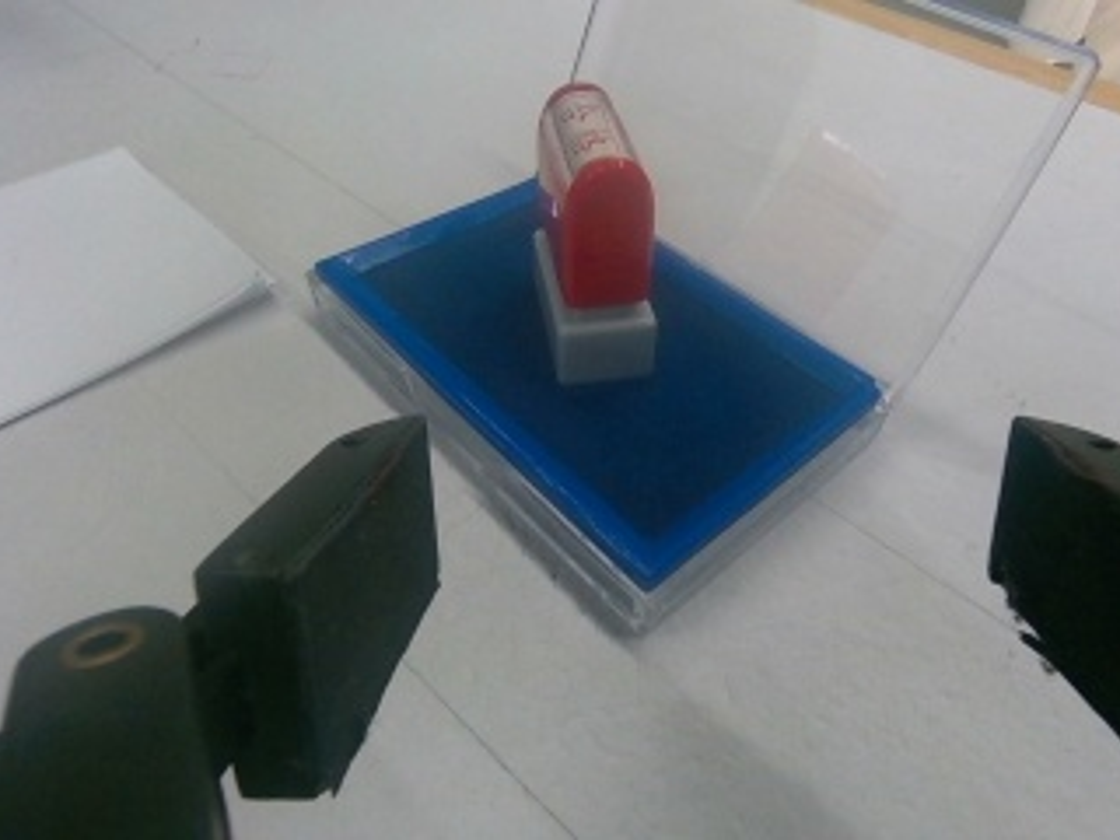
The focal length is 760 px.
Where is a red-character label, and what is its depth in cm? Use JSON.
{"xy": [593, 180], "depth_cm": 15.2}
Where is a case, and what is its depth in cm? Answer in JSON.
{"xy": [845, 127], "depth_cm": 19.7}
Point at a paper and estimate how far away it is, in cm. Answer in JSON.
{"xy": [68, 271], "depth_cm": 21.9}
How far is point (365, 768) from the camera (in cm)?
13.5
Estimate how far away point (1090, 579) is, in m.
0.08
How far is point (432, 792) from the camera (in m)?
0.13
